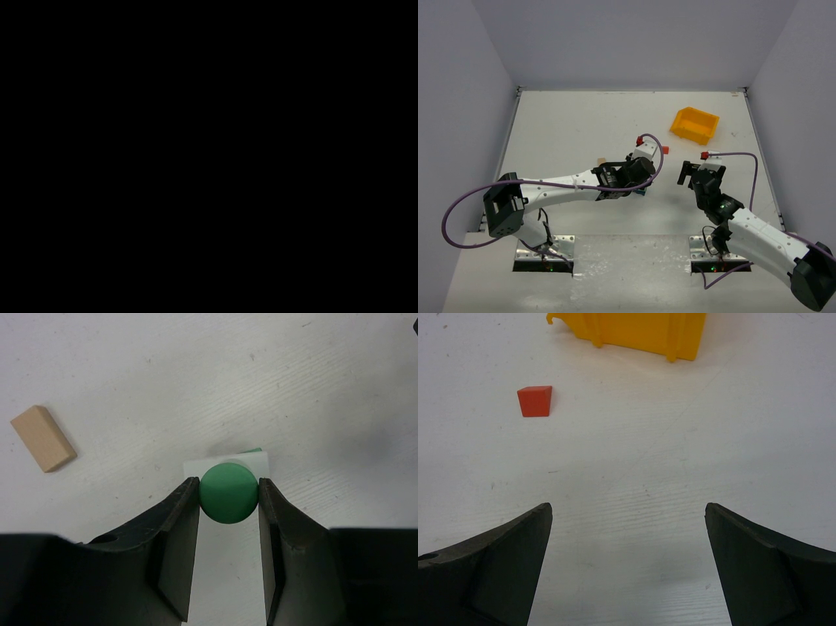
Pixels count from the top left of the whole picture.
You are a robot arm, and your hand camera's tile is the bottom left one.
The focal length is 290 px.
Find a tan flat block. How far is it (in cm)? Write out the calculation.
Position in the image: (43, 439)
Edges: (25, 411), (61, 465)
Apparent size = √((61 − 25)² + (465 − 411)²) = 65 px
Physical size ≈ 6.1 cm
Depth = focal length × physical size ÷ apparent size = 290 × 6.1 ÷ 65 = 27.2 cm
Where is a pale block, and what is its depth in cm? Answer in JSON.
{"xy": [194, 470], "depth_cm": 19.6}
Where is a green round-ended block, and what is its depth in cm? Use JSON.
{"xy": [229, 494], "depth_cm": 13.2}
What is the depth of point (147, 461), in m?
0.285
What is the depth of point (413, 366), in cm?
29.3
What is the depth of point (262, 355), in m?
0.288
